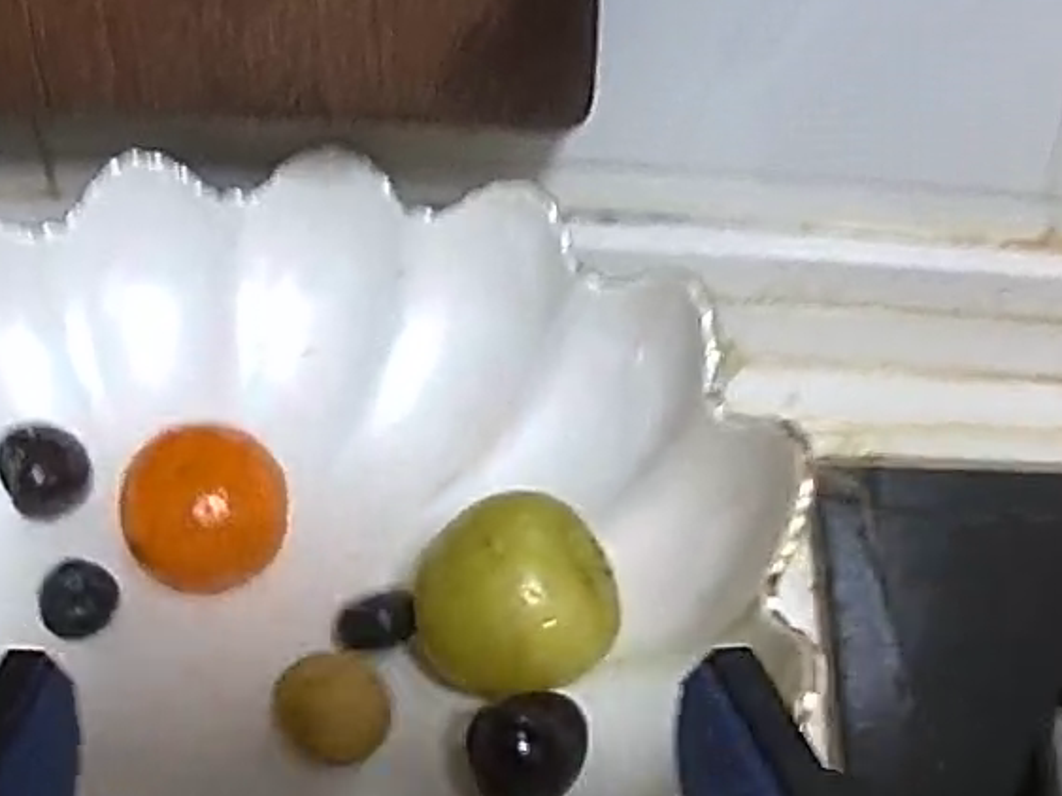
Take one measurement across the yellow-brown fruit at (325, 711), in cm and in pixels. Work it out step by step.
True size ≈ 2.7 cm
Opposite edges: (275, 720), (388, 701)
Apparent size = √((388 − 275)² + (720 − 701)²) = 115 px
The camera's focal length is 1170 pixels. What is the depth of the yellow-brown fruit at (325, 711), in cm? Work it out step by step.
Distance from the camera = focal length × true size / apparent size = 1170 × 2.7 / 115 = 27.5 cm
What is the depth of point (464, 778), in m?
0.255
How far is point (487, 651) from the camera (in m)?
0.251
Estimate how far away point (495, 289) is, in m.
0.335
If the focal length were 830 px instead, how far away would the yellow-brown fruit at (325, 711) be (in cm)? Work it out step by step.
Distance from the camera = focal length × true size / apparent size = 830 × 2.7 / 115 = 19.5 cm
